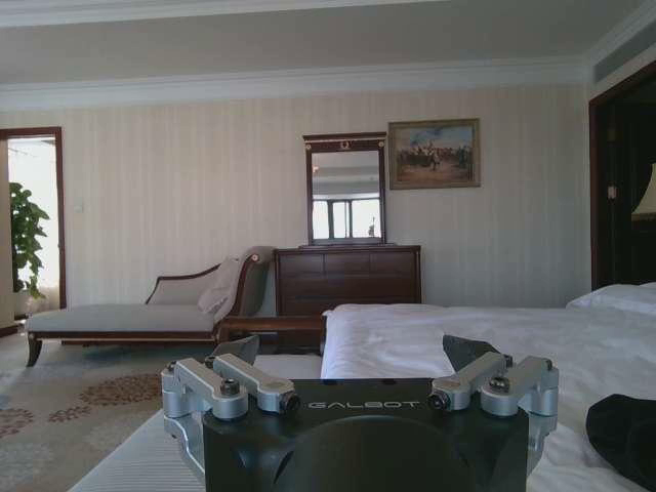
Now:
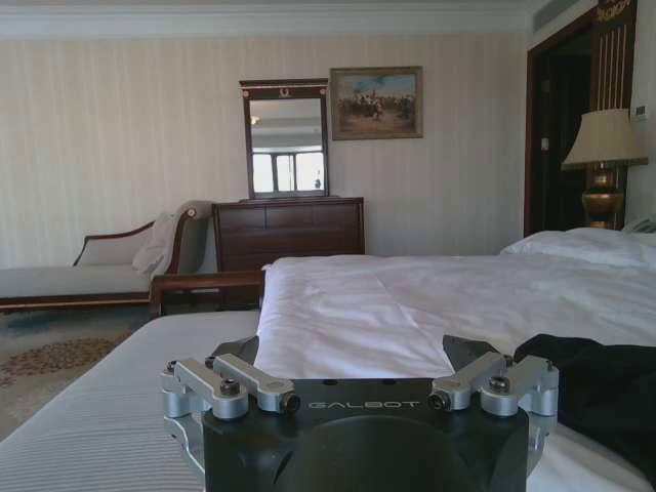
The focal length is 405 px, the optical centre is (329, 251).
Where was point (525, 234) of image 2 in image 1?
[593, 287]
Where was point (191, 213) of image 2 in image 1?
[254, 258]
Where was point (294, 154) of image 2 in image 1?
[350, 201]
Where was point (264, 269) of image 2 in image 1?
[325, 314]
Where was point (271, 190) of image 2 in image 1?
[328, 236]
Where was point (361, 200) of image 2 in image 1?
[418, 248]
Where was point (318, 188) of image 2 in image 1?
[374, 235]
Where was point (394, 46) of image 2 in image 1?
[451, 100]
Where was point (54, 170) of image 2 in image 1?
[136, 217]
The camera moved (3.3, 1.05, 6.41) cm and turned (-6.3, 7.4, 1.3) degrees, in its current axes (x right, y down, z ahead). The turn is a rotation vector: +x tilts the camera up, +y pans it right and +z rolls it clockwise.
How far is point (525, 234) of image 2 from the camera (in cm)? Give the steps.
In image 1: (593, 287)
Lens distortion: small
Without the rotation = (593, 287) rotated by (6.3, -7.4, -1.3) degrees = (523, 236)
Parallax in x = 523 − 525 = -2 px, too small to triangulate
Depth ≈ 361.4 cm
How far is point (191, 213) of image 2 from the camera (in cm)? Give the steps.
In image 1: (254, 258)
Lens distortion: small
Without the rotation = (254, 258) rotated by (6.3, -7.4, -1.3) degrees = (197, 215)
Parallax in x = 197 − 191 = 6 px, too small to triangulate
Depth ≈ 276.2 cm
